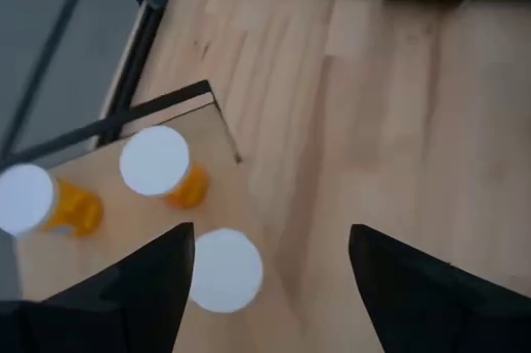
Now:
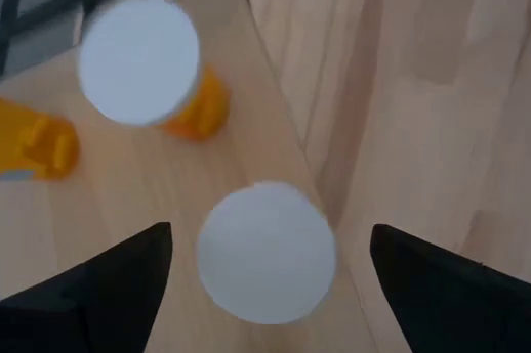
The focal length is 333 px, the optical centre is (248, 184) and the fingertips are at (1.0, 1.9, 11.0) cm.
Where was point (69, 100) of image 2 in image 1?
[102, 181]
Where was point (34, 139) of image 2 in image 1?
[73, 207]
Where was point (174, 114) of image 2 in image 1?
[175, 190]
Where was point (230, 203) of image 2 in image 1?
[203, 240]
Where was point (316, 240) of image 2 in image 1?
[250, 259]
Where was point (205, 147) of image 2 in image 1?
[190, 214]
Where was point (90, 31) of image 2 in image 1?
[131, 138]
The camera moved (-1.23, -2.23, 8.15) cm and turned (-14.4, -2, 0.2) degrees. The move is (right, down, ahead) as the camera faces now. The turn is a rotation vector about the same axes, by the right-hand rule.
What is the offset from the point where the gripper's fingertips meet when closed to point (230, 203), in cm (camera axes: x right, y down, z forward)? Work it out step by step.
Match in image 1: (203, 240)
Lens distortion: small
Without the rotation = (203, 240) rotated by (14.4, 2, -0.2) degrees = (215, 156)
Shift in y = 156 − 203 = -47 px
Pixels from centre = 156 − 184 = -28 px
Depth = (focal length × move down − pixels from centre × move ahead) ÷ shift = (333 × (-2.23) − (-28) × 8.15) ÷ (-47) = (-742.59 − (-228.2)) ÷ (-47) = -514.39 ÷ (-47) = 10.9 cm
Right of the camera = (x − centre x) × depth ÷ focal length = (230 − 248) × 10.9 ÷ 333 = -0.6 cm
Down from the camera = (y − centre y) × depth ÷ focal length = (203 − 184) × 10.9 ÷ 333 = 0.6 cm
From the fingertips = (right, down, depth) − fingertips = (-0.6, 0.6, 10.9) − (1.0, 1.9, 11.0) = (-1.6, -1.3, -0.1) cm
Between the fingers? maybe
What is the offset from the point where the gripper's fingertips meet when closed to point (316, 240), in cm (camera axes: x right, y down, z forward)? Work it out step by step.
Match in image 1: (250, 259)
Lens distortion: small
Without the rotation = (250, 259) rotated by (14.4, 2, -0.2) degrees = (262, 174)
Shift in y = 174 − 240 = -66 px
Pixels from centre = 174 − 184 = -10 px
Depth = (focal length × move down − pixels from centre × move ahead) ÷ shift = (333 × (-2.23) − (-10) × 8.15) ÷ (-66) = (-742.59 − (-81.5)) ÷ (-66) = -661.09 ÷ (-66) = 10.0 cm
Right of the camera = (x − centre x) × depth ÷ focal length = (316 − 248) × 10.0 ÷ 333 = 2.0 cm
Down from the camera = (y − centre y) × depth ÷ focal length = (240 − 184) × 10.0 ÷ 333 = 1.7 cm
From the fingertips = (right, down, depth) − fingertips = (2.0, 1.7, 10.0) − (1.0, 1.9, 11.0) = (1.0, -0.2, -1.0) cm
Between the fingers? yes
